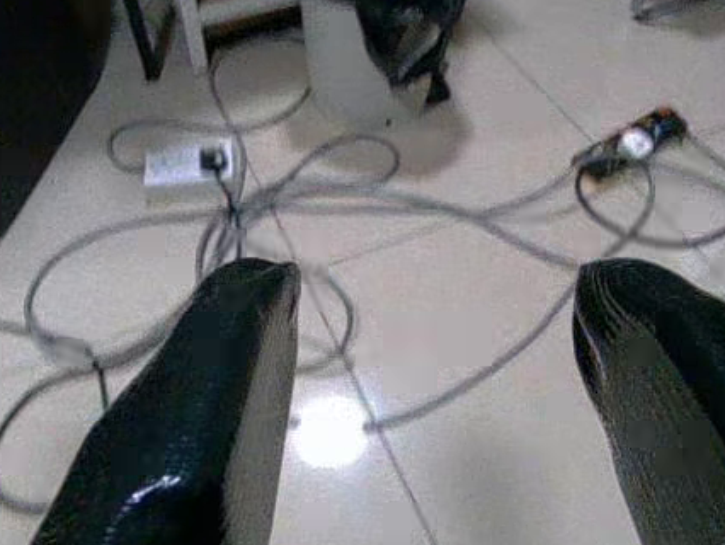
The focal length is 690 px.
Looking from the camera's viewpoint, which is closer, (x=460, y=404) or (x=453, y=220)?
(x=460, y=404)

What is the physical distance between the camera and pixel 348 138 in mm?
1129

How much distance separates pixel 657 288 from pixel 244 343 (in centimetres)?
4.8

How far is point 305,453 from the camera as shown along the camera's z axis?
0.827 metres

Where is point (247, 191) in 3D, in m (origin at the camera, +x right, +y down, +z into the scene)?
(-0.176, -0.124, 1.063)

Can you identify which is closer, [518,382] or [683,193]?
[518,382]

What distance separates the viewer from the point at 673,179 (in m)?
1.071

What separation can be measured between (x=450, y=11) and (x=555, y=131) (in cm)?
29.8

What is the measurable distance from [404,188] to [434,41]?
0.733 feet

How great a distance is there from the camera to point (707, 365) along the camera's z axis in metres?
0.068

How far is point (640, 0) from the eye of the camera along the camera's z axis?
4.247ft

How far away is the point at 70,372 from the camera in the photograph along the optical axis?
88.5 cm

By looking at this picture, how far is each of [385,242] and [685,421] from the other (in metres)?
0.934

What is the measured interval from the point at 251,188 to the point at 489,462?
0.534 m

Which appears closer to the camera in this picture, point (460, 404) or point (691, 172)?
point (460, 404)

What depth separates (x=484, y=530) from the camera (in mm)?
779

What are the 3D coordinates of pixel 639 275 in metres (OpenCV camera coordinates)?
(0.035, 0.000, 0.087)

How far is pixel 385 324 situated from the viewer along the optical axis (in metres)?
0.924

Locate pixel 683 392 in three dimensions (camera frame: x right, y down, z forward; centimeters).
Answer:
(3.2, 1.2, 7.0)

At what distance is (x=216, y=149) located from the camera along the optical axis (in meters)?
1.051

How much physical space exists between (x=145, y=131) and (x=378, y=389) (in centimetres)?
60.0
